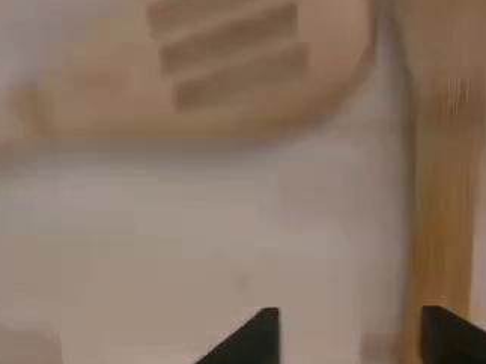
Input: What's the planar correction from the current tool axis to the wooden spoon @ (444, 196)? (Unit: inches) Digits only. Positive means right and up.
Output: 1.2, 0.6
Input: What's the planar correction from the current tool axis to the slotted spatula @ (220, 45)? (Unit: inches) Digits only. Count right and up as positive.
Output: -1.6, 2.3
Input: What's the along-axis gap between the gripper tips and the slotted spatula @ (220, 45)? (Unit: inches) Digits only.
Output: 2.7
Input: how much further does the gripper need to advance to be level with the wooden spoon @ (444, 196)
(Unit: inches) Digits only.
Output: 2.1
